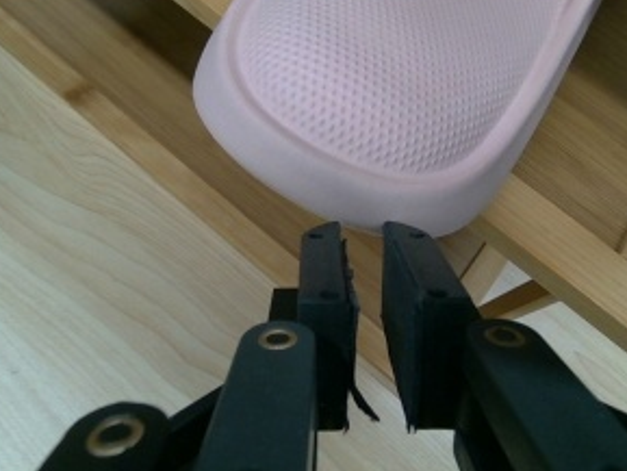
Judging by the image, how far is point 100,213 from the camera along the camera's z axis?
318mm

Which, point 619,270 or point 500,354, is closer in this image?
point 500,354

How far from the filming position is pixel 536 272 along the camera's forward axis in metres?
0.141

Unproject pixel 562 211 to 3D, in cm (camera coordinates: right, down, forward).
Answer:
(7.7, -0.7, 14.4)

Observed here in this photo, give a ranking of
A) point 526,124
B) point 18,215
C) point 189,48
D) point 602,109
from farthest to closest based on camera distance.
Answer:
1. point 189,48
2. point 18,215
3. point 602,109
4. point 526,124

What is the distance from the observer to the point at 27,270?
0.973 ft

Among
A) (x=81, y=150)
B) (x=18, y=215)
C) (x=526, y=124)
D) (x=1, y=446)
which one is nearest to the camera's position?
(x=526, y=124)

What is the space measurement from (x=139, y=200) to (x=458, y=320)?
0.291 metres

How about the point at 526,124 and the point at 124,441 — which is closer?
the point at 124,441

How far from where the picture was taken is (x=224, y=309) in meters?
0.307

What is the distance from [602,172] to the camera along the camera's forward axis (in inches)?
6.15

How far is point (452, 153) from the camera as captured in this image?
0.378 ft

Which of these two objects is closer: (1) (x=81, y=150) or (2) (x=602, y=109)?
(2) (x=602, y=109)

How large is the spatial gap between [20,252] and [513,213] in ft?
0.961

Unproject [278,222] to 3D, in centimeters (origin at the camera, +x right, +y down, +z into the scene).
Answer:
(-2.4, -0.9, 32.9)

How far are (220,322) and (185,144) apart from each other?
13.1 cm

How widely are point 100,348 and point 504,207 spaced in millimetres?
248

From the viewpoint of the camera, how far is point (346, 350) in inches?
3.01

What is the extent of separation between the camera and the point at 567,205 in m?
0.149

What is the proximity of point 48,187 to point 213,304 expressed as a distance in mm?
138

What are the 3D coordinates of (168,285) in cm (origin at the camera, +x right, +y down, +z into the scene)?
(-9.4, 3.2, 30.7)

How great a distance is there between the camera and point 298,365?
64mm

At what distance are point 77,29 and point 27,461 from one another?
302 millimetres
